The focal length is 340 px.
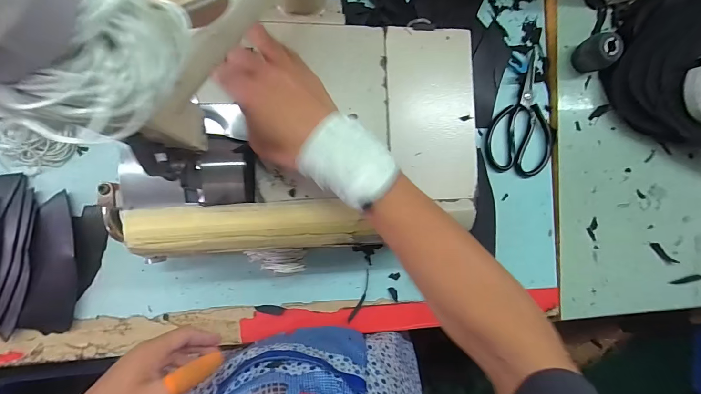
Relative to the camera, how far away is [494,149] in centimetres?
49.7

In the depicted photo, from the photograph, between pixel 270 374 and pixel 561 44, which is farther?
pixel 561 44

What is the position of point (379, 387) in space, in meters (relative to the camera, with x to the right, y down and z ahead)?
(0.032, 0.205, 0.362)

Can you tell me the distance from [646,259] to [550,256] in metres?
0.171

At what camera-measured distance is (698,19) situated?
0.478 metres

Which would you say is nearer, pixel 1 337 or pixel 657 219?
pixel 1 337

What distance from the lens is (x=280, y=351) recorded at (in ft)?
1.201

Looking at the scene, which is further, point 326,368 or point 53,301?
point 53,301

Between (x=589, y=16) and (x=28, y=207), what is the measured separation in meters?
0.815

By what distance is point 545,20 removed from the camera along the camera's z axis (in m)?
0.518

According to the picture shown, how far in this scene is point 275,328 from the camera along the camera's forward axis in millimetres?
457

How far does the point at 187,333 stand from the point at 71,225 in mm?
225

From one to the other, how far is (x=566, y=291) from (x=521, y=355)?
1.187 ft

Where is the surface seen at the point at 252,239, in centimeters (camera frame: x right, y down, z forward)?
(-9.6, 4.2, 33.0)

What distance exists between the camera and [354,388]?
34.2cm

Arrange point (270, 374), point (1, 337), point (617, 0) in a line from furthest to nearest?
1. point (617, 0)
2. point (1, 337)
3. point (270, 374)

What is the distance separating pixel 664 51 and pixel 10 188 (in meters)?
0.886

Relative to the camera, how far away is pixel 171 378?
290 millimetres

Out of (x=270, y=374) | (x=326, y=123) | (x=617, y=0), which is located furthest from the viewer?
(x=617, y=0)

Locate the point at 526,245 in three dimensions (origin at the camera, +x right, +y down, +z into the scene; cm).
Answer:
(26.8, 7.5, 51.2)

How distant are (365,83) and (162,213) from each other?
0.227 metres

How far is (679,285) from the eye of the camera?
0.539 meters

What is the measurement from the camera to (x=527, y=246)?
512 mm
